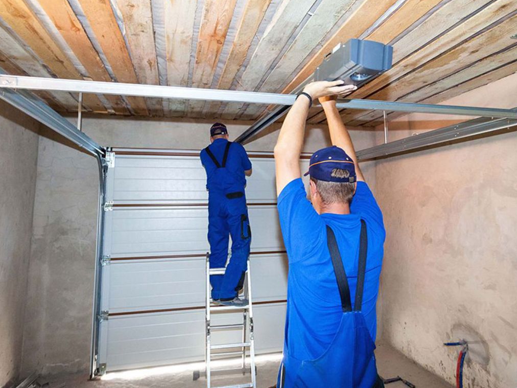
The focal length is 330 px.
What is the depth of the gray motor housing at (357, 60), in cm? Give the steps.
Edge pixels: (324, 59), (390, 68)
Physical span ≈ 28.1 cm
Span in the image = √((390 − 324)² + (68 − 59)²) = 67 px
Distance from the camera = focal length × physical span / span in the image = 330 × 28.1 / 67 = 138.4 cm
